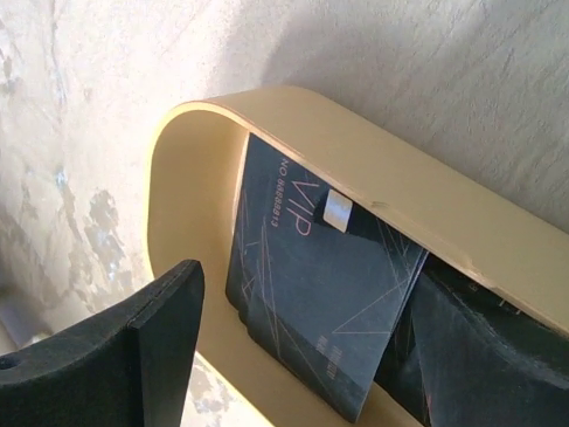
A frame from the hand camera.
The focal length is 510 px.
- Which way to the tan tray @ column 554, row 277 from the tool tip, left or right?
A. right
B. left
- A. right
